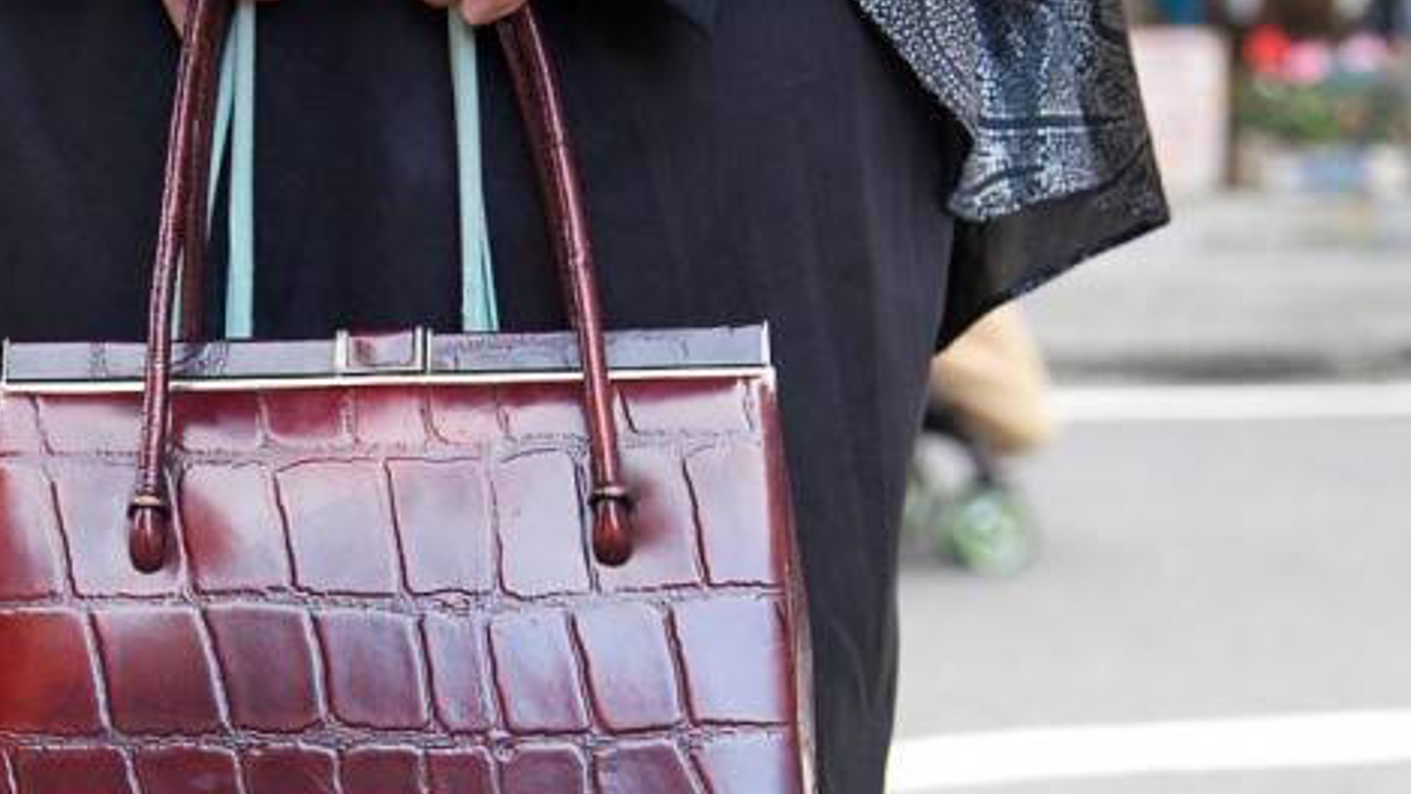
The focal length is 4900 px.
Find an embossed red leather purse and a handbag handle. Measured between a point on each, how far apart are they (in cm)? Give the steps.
Embossed red leather purse: pixel (383, 651), depth ≈ 156.2 cm
Handbag handle: pixel (188, 269), depth ≈ 160.4 cm
Offset in the image plane ≈ 14.2 cm
Depth offset = 160.4 − 156.2 = 4.2 cm
Distance = √(offset in the image plane² + depth offset²) = √(14.2² + 4.2²) = 14.8 cm
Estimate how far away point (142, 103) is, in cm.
163.6
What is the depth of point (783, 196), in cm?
165.2
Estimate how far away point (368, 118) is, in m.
1.632
